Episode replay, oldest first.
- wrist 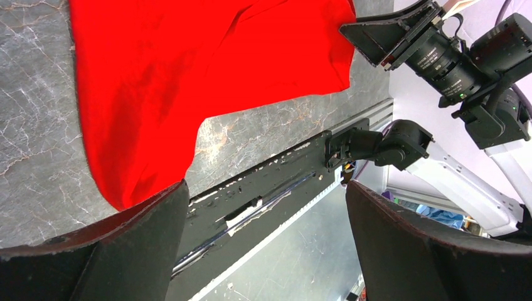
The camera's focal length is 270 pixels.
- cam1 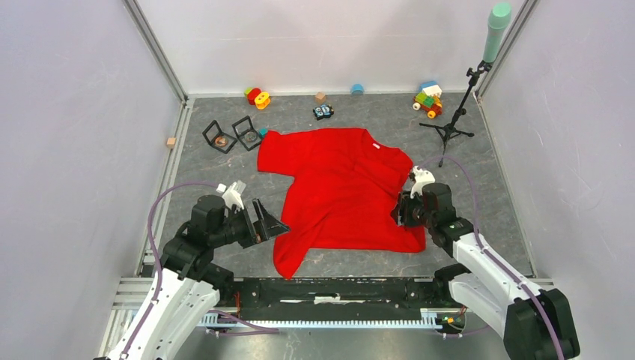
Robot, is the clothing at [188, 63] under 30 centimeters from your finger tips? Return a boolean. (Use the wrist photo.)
True
